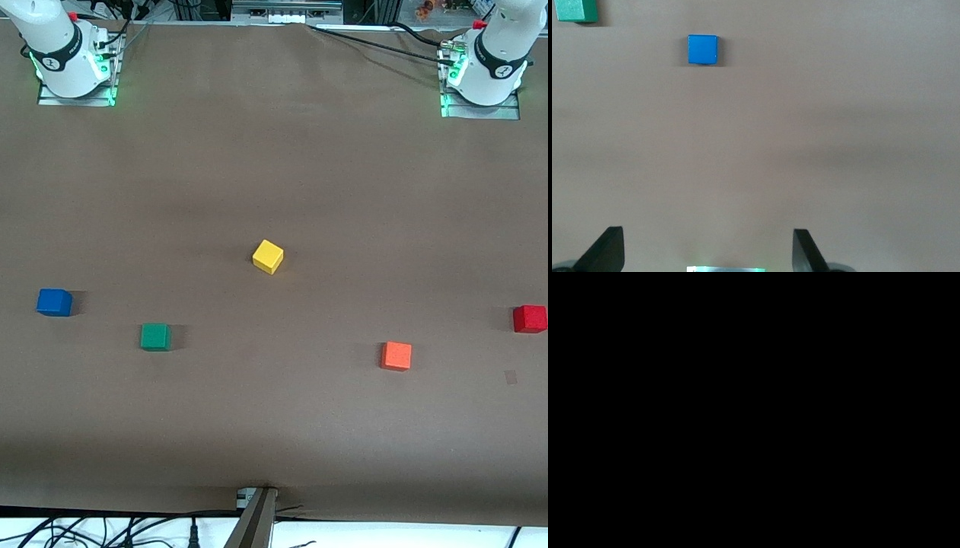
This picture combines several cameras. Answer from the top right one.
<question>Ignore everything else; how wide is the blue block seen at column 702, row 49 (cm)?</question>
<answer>5.4 cm.</answer>
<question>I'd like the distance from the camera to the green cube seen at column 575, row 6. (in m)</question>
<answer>0.489 m.</answer>
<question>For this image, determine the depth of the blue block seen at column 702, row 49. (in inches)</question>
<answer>20.1 in.</answer>
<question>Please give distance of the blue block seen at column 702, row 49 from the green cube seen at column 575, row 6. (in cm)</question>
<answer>22.8 cm.</answer>
